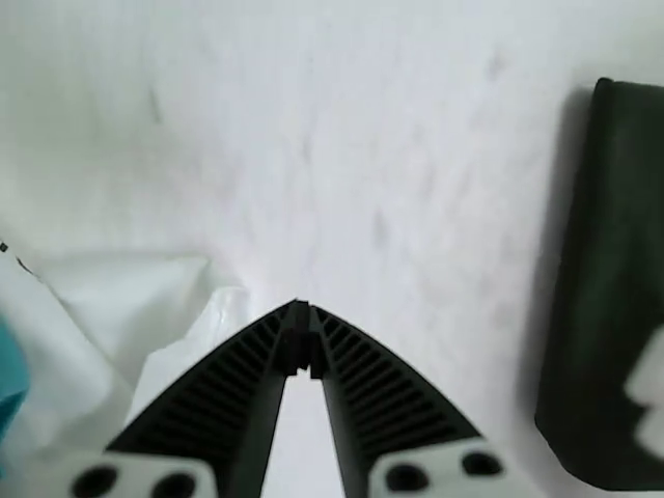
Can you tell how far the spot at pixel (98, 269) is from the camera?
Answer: about 0.191 metres
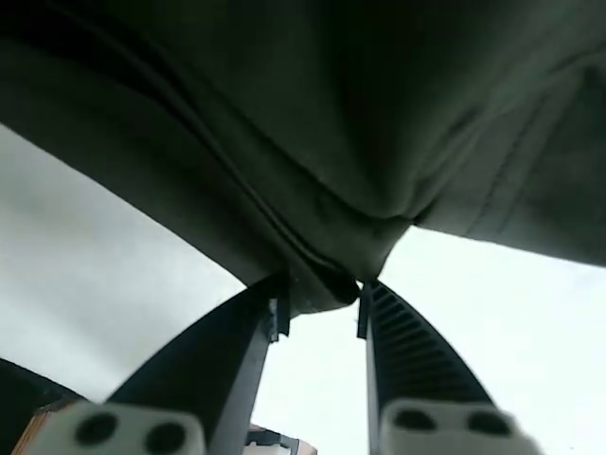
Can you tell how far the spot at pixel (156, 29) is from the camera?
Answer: about 0.087 metres
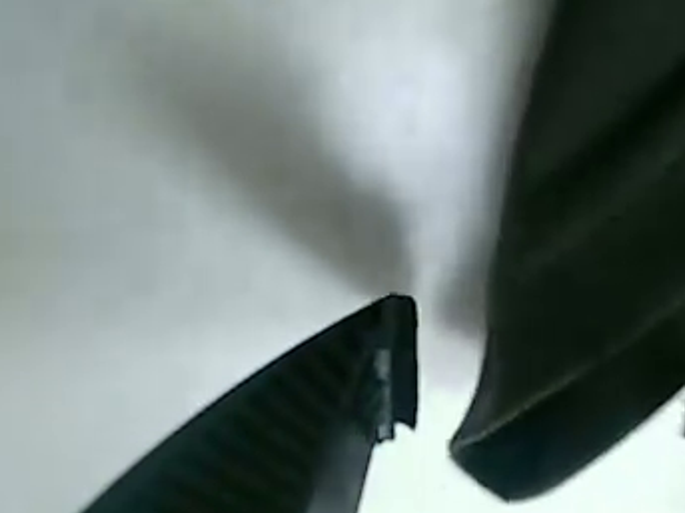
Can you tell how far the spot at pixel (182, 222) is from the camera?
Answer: about 0.121 metres
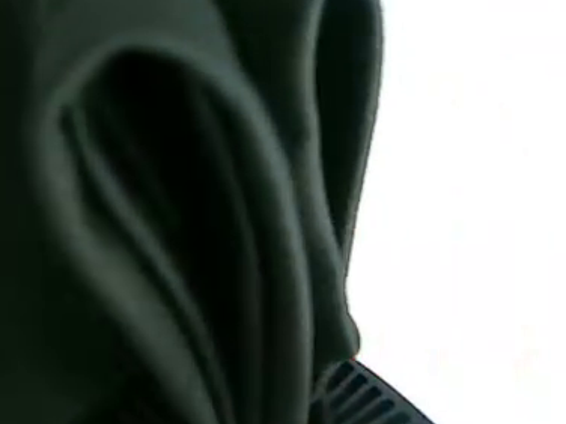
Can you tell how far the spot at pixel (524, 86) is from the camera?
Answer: about 0.273 metres
